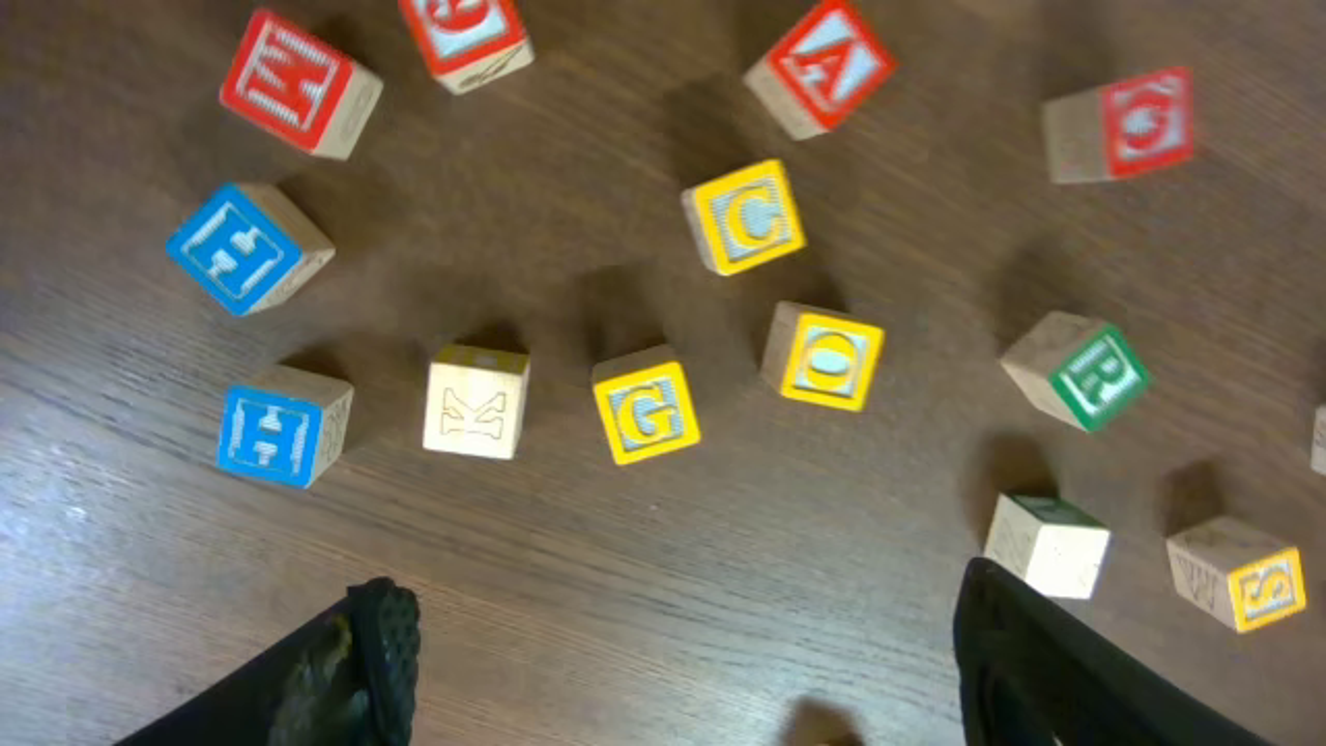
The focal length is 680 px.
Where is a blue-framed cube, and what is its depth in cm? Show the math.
Position in the image: (251, 249)
Endpoints: (208, 290), (293, 205)
Size in pixels = √((293 − 208)² + (290 − 205)²) = 120 px
Real size ≈ 3.8 cm
Distance = focal length × real size ÷ size in pixels = 680 × 3.8 ÷ 120 = 21.5 cm
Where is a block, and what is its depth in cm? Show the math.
Position in the image: (297, 90)
Endpoints: (275, 133), (325, 42)
Size in pixels = √((325 − 275)² + (133 − 42)²) = 104 px
Real size ≈ 3.0 cm
Distance = focal length × real size ÷ size in pixels = 680 × 3.0 ÷ 104 = 19.6 cm
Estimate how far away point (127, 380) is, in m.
0.240
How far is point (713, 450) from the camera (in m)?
0.268
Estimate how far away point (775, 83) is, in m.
0.216
